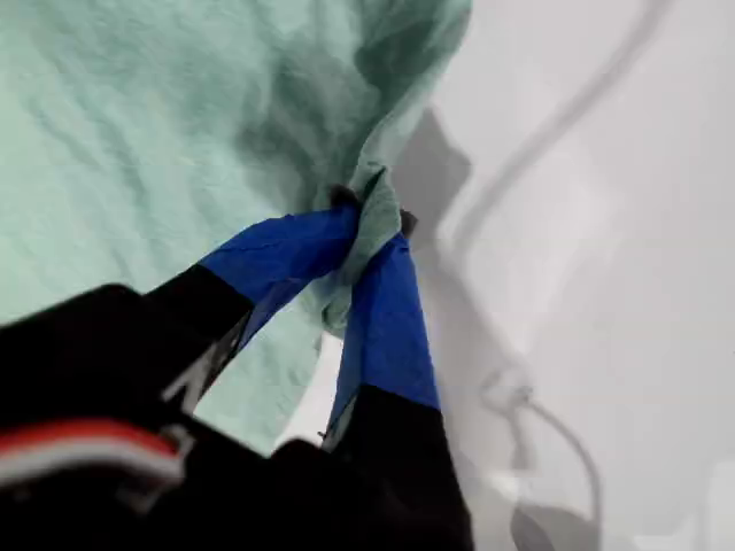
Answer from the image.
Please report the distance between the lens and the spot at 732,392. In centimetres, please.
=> Around 22.3 cm.
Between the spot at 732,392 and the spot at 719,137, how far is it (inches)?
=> Around 4.0 in.
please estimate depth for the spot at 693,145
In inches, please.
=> Around 7.7 in.
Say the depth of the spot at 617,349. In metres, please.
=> Around 0.233 m.
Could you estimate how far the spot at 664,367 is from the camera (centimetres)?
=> Around 22.9 cm.
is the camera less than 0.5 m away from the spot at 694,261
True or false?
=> True.
